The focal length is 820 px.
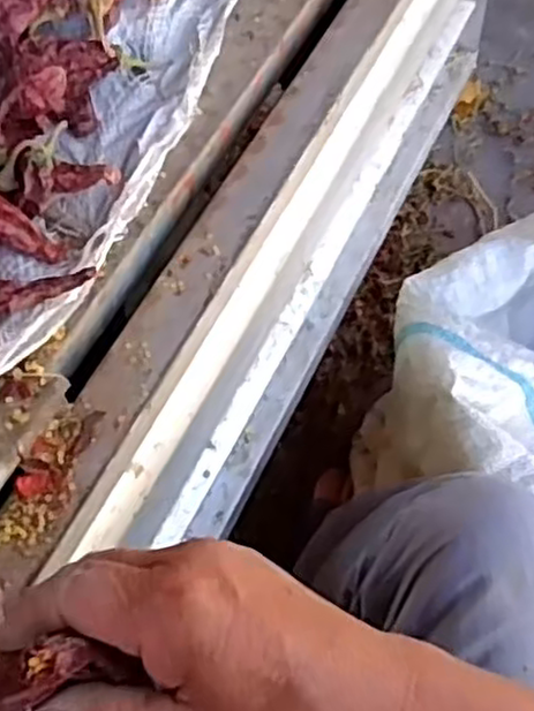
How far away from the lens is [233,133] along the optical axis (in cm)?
54.3

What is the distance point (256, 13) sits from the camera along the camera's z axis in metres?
0.577

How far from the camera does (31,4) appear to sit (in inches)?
18.25

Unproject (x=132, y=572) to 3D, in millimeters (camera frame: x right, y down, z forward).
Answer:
(-46, 73, 276)

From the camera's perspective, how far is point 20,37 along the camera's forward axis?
46.8cm

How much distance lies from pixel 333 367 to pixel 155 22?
661mm

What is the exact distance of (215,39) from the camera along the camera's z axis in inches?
21.41

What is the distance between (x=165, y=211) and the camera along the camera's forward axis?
1.621ft

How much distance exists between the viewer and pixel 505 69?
1387 mm

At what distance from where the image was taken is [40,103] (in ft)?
1.537

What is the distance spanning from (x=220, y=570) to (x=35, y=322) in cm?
19.4

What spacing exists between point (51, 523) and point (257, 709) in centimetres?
17.2

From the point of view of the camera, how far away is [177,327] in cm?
45.5

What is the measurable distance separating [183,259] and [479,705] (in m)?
0.293

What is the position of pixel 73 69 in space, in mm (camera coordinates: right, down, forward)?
(-120, -177, 492)

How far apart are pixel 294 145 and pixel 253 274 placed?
94 mm

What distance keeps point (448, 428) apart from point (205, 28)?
1.244 feet

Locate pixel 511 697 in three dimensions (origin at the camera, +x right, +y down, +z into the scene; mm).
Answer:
(83, 117, 289)
